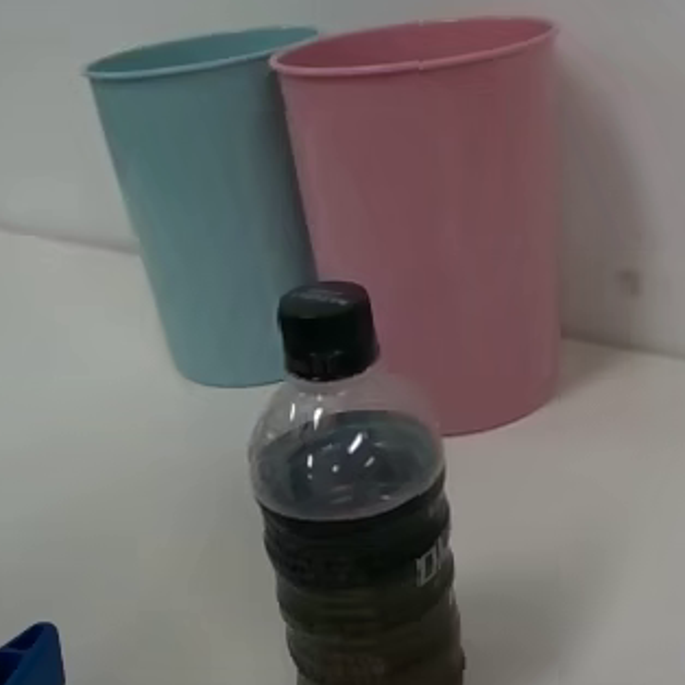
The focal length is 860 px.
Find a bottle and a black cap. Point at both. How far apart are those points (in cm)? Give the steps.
Bottle: pixel (350, 481), depth ≈ 27.8 cm
Black cap: pixel (330, 330), depth ≈ 26.6 cm
Gap in the image plane ≈ 4.8 cm
Depth gap = 27.8 - 26.6 = 1.2 cm
Distance = √(gap in the image plane² + depth gap²) = √(4.8² + 1.2²) = 4.9 cm
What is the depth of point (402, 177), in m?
0.456
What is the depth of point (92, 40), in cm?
78.5
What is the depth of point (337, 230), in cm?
49.2
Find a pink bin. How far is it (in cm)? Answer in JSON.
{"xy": [439, 175], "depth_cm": 45.4}
